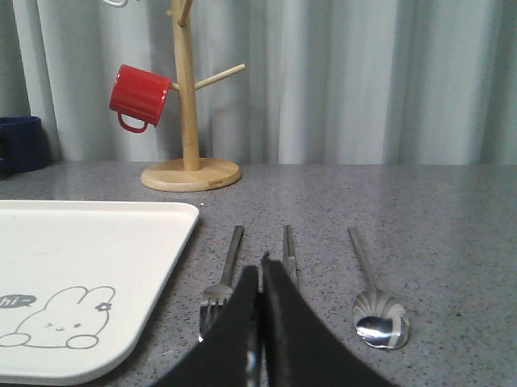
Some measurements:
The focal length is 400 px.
tool tip to the white plate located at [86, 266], distance please
A: 19cm
B: 29cm
B
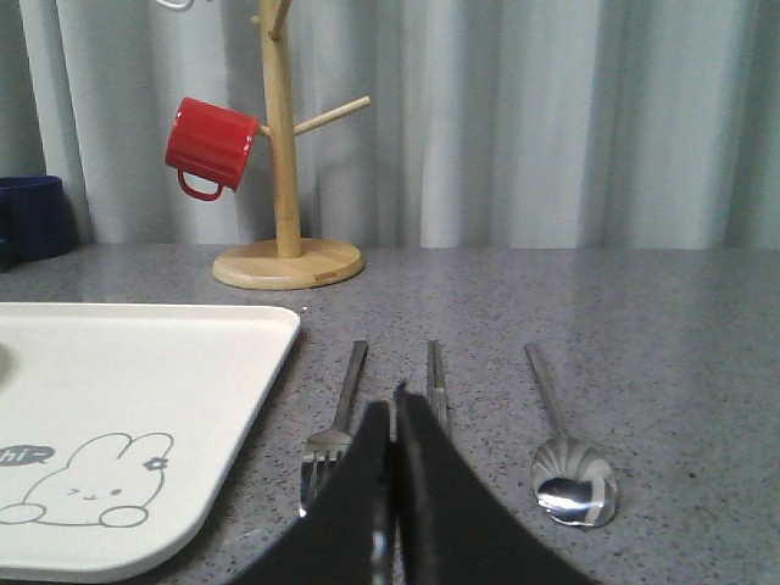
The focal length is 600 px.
tool tip to the white plate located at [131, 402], distance please
A: 14cm
B: 29cm
B
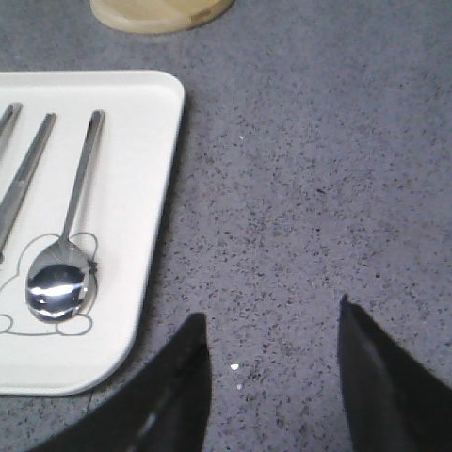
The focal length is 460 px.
tool tip to the white plate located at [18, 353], distance please
A: 9cm
B: 20cm
C: 42cm
B
